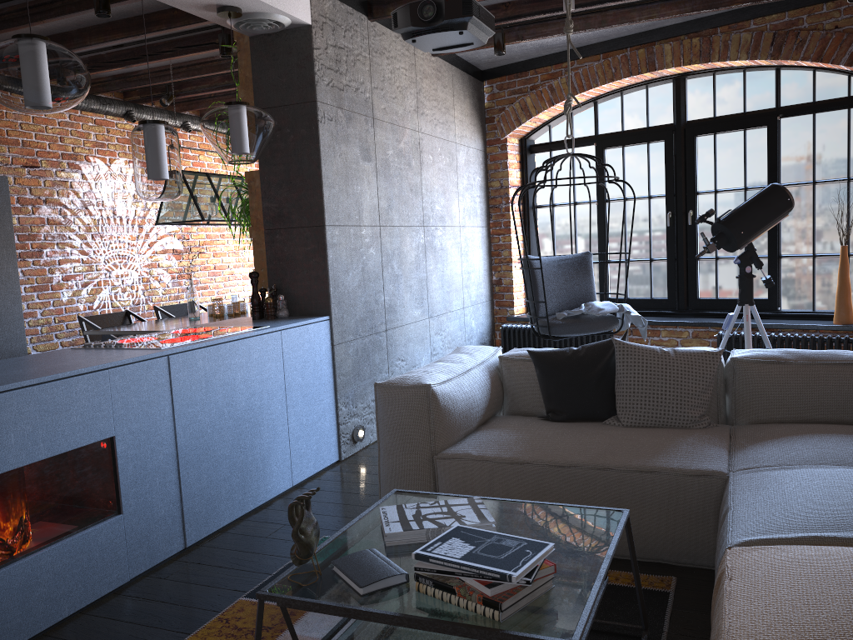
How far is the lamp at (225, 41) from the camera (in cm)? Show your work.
Edges: (225, 28), (226, 58)
True span ≈ 20.2 cm
Apparent span = sqrt((226 - 225)^2 + (58 - 28)^2) = 30 px
Focal length ≈ 740 px
Distance from the camera = focal length * true span / apparent span = 740 * 20.2 / 30 = 498.3 cm
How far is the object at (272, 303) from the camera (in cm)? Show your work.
Edges: (274, 284), (274, 318)
True span ≈ 19.8 cm
Apparent span = 318 - 284 = 34 px
Distance from the camera = focal length * true span / apparent span = 740 * 19.8 / 34 = 430.9 cm
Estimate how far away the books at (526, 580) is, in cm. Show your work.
Edges: (415, 570), (556, 565)
True span ≈ 32.4 cm
Apparent span = sqrt((556 - 415)^2 + (570 - 565)^2) = 141 px
Distance from the camera = focal length * true span / apparent span = 740 * 32.4 / 141 = 170.0 cm
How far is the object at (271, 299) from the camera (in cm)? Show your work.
Edges: (270, 287), (271, 319)
True span ≈ 17.7 cm
Apparent span = sqrt((271 - 270)^2 + (319 - 287)^2) = 32 px
Distance from the camera = focal length * true span / apparent span = 740 * 17.7 / 32 = 409.3 cm
